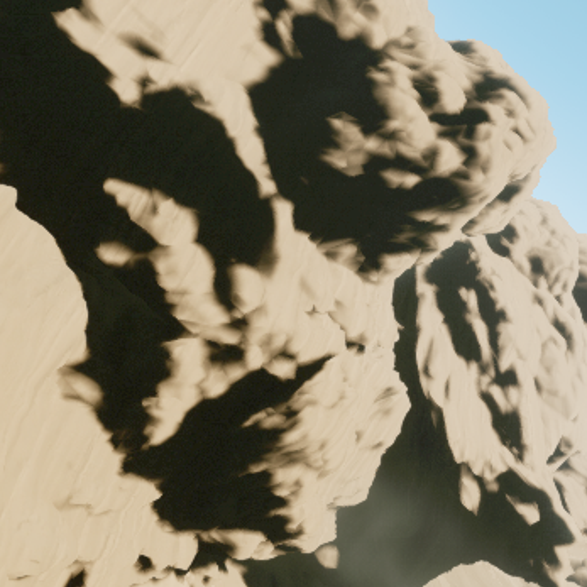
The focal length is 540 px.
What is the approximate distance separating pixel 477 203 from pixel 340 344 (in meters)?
12.0

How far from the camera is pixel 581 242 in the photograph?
74227mm

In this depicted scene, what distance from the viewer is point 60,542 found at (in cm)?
2306

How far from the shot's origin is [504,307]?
52392mm

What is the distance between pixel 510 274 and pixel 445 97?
30.1m

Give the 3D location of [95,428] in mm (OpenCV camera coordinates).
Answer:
(-9395, 6311, 26454)

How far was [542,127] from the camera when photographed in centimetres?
3479

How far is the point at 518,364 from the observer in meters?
51.0

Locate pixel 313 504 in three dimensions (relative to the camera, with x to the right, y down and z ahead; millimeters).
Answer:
(1324, 13160, 35459)

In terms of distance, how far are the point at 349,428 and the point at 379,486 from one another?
14.8m

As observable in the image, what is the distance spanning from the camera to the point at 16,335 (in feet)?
73.0

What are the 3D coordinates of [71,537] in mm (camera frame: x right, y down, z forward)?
(-9547, 10386, 24410)

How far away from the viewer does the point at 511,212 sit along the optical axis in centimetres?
4226

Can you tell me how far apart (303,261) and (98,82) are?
1456cm

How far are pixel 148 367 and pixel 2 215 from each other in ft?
32.7

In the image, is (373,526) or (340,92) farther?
(373,526)

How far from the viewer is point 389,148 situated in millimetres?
30736

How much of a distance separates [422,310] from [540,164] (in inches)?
646

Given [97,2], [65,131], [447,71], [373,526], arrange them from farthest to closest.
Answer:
[373,526]
[447,71]
[65,131]
[97,2]

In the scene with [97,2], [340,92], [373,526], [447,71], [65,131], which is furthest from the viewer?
[373,526]

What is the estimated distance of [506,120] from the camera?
1313 inches

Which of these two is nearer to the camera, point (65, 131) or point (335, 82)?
point (65, 131)

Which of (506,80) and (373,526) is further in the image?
(373,526)
